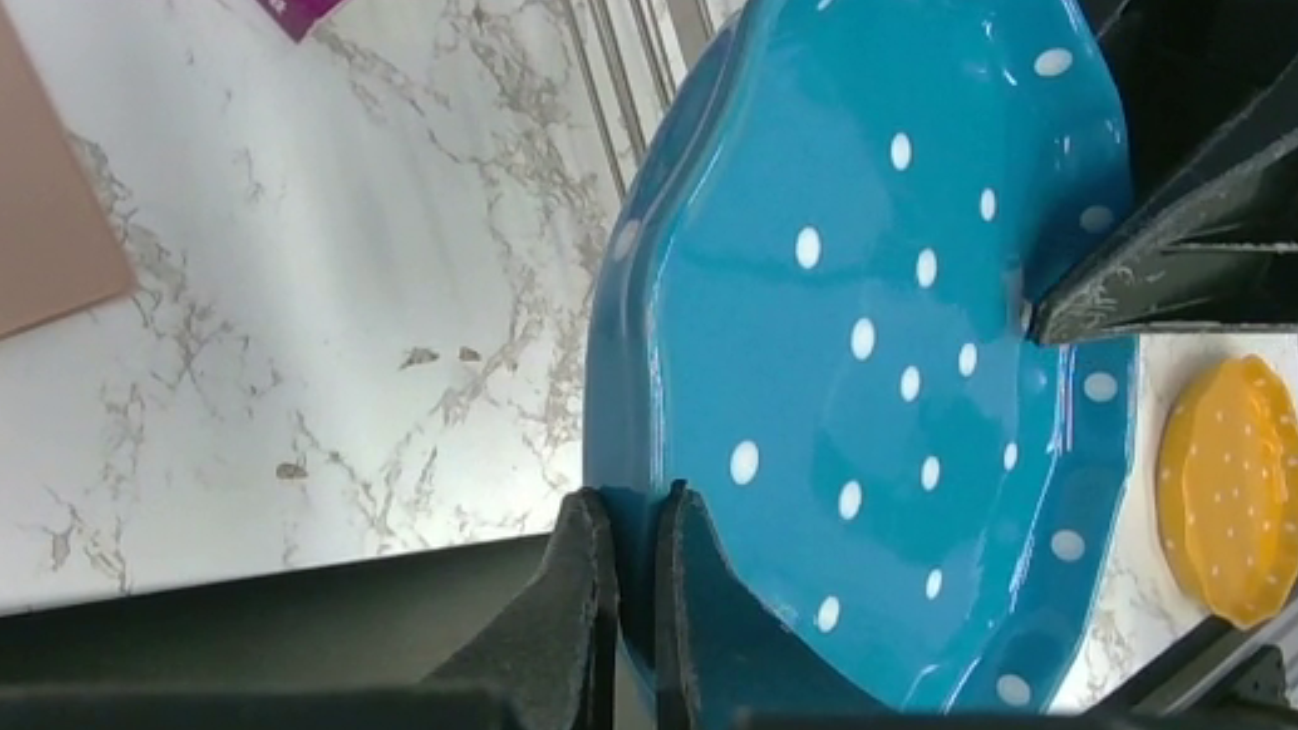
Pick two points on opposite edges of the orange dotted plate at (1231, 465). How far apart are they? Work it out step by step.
Actual span ≈ 18.8 cm
Edges: (1233, 359), (1233, 620)
Span in pixels = 620 - 359 = 261 px
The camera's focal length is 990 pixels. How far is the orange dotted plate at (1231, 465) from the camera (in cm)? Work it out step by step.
Distance = focal length × actual span / span in pixels = 990 × 18.8 / 261 = 71.3 cm
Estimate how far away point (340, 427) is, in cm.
35.3
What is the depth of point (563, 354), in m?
0.41
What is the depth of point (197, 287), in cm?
32.6
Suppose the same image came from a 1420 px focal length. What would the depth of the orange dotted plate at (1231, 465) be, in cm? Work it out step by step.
Distance = focal length × actual span / span in pixels = 1420 × 18.8 / 261 = 102.3 cm
